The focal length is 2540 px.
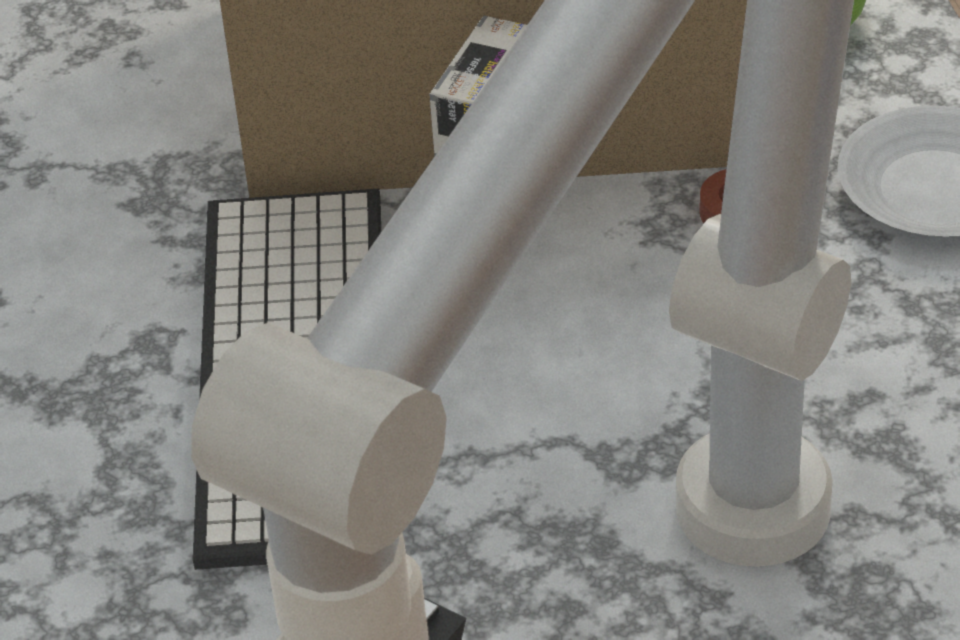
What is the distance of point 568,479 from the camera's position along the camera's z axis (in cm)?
170.5

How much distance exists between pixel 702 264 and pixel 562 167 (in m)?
0.36

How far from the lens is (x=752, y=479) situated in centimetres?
161.0

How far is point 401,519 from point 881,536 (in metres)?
0.61

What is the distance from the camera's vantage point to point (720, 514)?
1.63 m

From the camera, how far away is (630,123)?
74.64 inches

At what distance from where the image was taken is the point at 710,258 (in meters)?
1.52

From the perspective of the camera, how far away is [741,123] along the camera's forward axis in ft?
4.78

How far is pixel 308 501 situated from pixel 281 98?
2.687 ft

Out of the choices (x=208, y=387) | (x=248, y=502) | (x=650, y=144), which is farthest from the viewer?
(x=650, y=144)

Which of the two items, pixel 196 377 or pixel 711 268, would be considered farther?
pixel 196 377

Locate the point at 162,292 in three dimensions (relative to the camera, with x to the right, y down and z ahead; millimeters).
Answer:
(-233, -20, 1860)

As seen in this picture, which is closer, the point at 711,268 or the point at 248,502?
the point at 711,268

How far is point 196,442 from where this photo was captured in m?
1.11

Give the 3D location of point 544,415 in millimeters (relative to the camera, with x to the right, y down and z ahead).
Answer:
(45, 66, 1749)

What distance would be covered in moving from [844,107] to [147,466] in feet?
2.05

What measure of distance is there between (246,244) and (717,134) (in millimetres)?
363

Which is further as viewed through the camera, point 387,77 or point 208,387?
point 387,77

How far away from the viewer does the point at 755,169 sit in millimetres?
1461

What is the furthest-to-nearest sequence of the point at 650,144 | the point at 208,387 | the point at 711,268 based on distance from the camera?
the point at 650,144, the point at 711,268, the point at 208,387

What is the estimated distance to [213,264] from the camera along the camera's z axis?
1858mm

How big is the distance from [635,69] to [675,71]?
2.207ft

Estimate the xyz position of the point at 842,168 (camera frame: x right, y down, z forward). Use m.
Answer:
(0.270, -0.113, 1.890)
